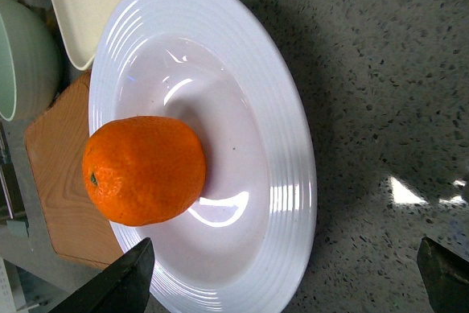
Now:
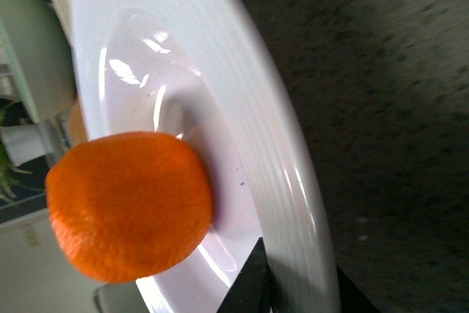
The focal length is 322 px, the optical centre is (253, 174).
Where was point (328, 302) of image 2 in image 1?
on the gripper
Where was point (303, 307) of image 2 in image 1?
on the gripper
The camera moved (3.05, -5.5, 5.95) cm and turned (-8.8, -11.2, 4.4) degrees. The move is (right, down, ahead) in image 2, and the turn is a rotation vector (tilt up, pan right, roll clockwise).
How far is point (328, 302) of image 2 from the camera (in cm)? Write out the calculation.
Match in image 1: it moves with the camera, so can't triangulate
Depth by eye ≈ 6.7 cm
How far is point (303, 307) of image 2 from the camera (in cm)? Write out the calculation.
Match in image 1: it moves with the camera, so can't triangulate
Depth by eye ≈ 7.3 cm
